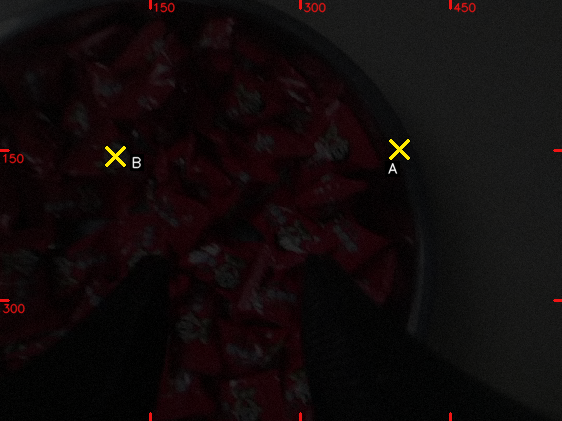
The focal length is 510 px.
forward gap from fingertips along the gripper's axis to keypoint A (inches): 3.9
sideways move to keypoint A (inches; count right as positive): 2.7
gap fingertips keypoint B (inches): 4.9
